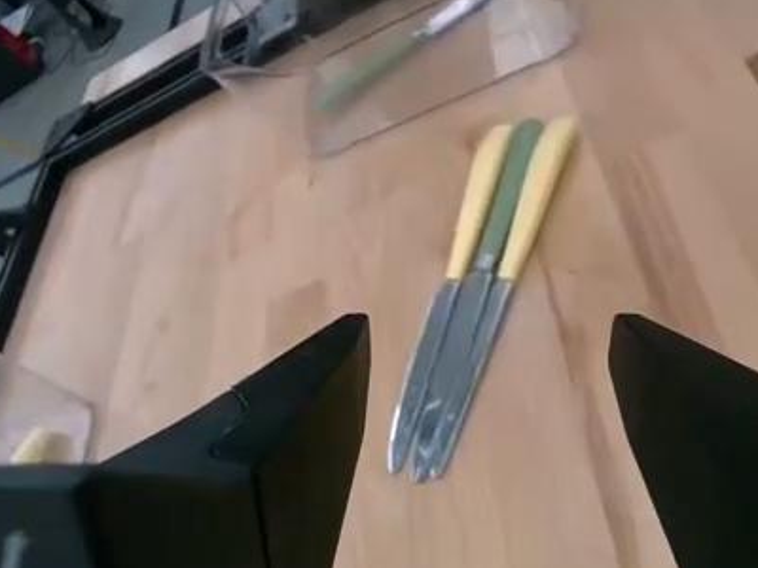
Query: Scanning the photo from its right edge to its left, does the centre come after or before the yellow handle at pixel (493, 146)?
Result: after
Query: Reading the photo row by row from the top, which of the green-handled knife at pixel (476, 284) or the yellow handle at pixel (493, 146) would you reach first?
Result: the yellow handle
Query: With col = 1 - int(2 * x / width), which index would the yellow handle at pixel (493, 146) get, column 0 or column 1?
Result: column 0
